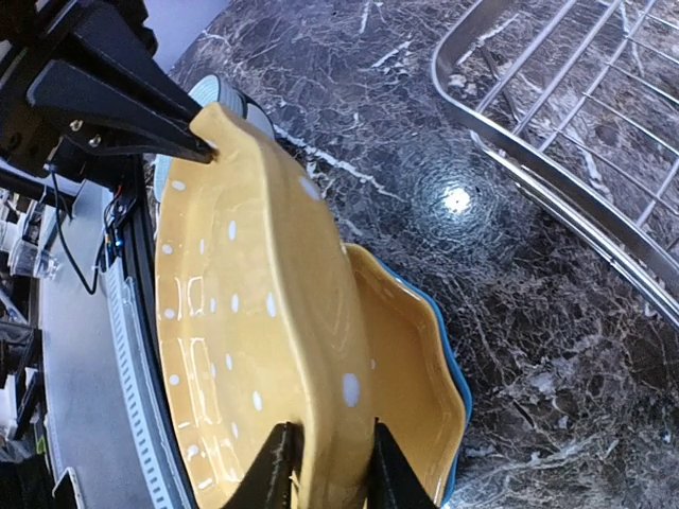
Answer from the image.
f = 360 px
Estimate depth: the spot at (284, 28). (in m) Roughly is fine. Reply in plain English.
From where the picture was taken, the spot at (284, 28) is about 0.37 meters away.
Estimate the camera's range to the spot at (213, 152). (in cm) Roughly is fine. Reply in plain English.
The z-distance from the camera to the spot at (213, 152) is 14 centimeters.
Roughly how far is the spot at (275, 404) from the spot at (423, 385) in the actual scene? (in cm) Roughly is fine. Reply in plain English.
The 3D distance between the spot at (275, 404) and the spot at (423, 385) comes to 7 centimeters.
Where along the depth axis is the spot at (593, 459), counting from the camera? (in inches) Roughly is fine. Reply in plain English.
The spot at (593, 459) sits 5 inches from the camera.
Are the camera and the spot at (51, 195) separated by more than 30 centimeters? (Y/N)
Y
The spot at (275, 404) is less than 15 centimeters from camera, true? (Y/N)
Y
